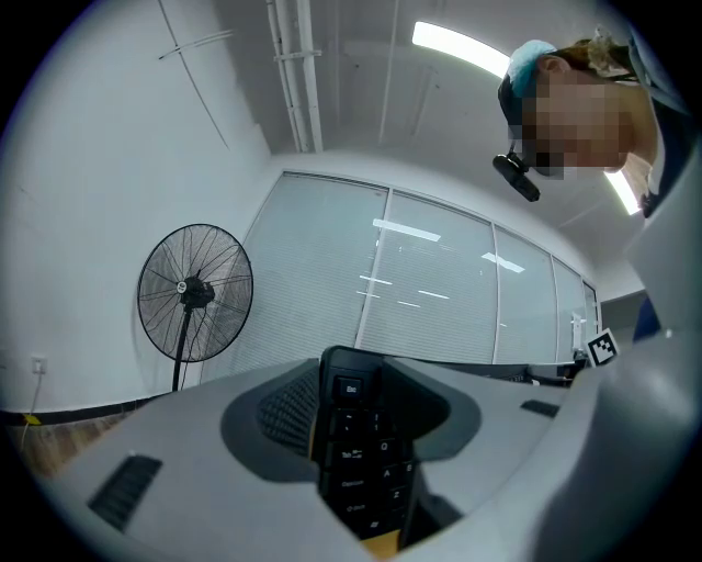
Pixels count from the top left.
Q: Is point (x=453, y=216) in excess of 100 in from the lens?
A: No
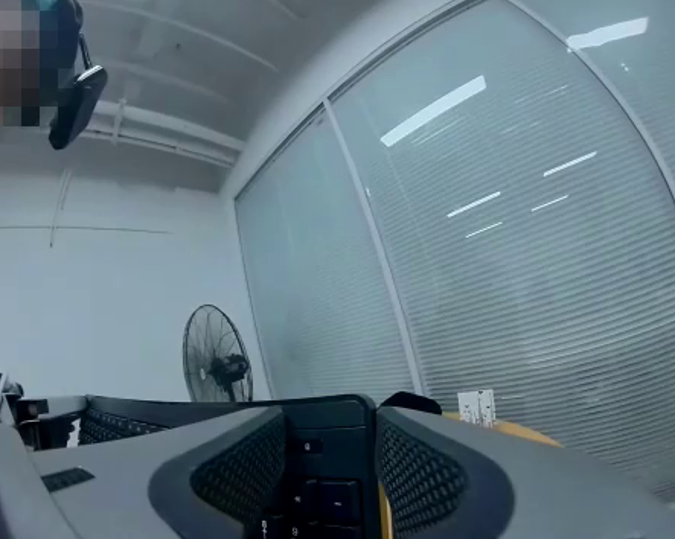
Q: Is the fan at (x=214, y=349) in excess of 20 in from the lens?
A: Yes
